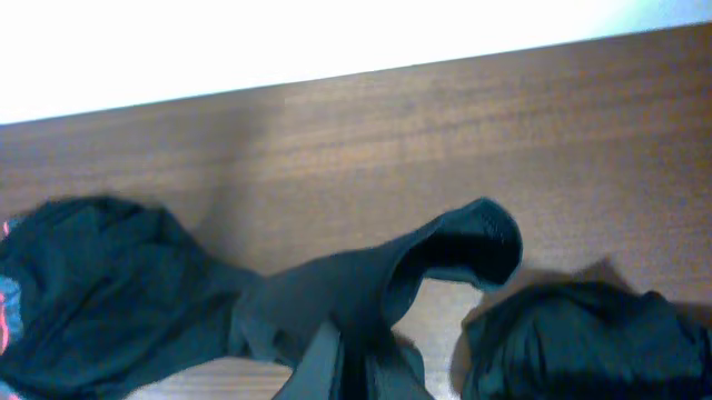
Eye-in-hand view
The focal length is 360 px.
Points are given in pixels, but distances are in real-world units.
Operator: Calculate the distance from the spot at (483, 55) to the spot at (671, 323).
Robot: I get 39cm.
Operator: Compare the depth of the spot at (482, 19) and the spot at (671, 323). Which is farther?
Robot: It's the spot at (482, 19).
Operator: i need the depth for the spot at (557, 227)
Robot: Roughly 45cm.
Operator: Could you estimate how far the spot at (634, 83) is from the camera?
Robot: It's roughly 48cm from the lens.
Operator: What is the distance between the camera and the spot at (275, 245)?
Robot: Maybe 48cm.
